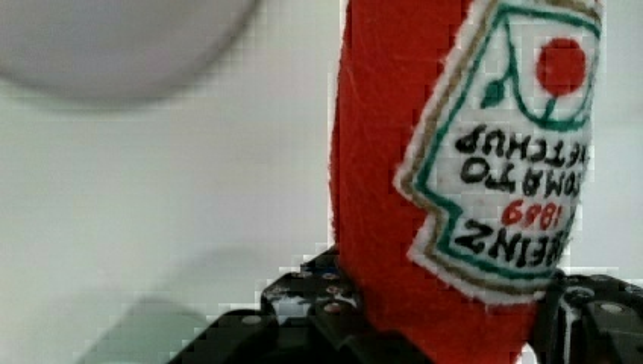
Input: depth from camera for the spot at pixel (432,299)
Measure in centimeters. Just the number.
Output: 12.2
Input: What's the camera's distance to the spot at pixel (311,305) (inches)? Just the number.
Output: 4.4
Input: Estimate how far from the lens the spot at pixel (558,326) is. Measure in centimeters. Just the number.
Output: 12.2
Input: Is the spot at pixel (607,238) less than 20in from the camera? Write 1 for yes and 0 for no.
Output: 1
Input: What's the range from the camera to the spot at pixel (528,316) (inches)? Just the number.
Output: 5.1
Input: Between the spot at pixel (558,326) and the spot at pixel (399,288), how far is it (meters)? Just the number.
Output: 0.042
